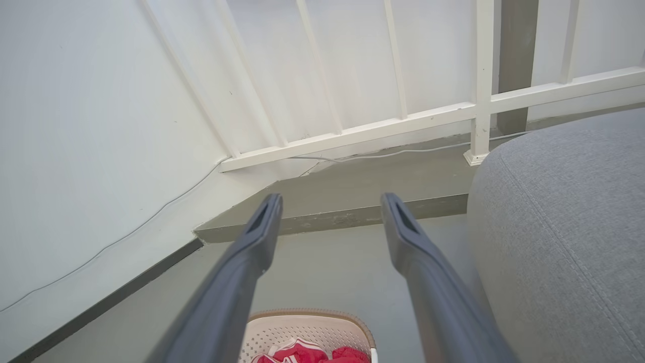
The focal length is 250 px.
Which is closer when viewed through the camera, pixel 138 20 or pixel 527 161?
pixel 527 161

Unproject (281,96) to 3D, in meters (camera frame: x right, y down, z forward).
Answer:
(-0.153, -0.319, 0.929)

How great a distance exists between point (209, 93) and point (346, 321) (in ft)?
2.546

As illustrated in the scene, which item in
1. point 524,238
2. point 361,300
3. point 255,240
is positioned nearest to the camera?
point 255,240

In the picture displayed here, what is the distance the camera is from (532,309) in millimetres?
246

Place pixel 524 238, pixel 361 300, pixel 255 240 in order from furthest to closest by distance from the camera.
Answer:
pixel 361 300
pixel 524 238
pixel 255 240

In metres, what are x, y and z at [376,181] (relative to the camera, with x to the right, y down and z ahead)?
(0.177, 0.002, 0.817)

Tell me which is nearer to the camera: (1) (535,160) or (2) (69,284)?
(1) (535,160)

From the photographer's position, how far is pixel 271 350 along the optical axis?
49.4 cm

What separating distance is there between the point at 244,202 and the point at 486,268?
2.718 feet

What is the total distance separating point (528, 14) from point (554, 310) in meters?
0.825

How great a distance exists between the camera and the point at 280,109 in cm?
93.8

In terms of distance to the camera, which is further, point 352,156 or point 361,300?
point 352,156

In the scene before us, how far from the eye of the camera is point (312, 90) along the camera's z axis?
0.926 meters

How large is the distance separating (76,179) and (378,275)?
2.897ft

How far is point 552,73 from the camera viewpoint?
27.14 inches

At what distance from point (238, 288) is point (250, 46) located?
91.7 cm

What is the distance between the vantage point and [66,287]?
29.24 inches

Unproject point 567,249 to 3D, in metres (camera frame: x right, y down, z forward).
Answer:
(0.233, 0.065, 0.225)

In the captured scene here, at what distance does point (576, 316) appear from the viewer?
196 millimetres

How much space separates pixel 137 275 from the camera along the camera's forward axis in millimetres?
858

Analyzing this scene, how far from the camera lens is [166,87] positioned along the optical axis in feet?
2.431

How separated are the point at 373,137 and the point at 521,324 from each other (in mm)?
559
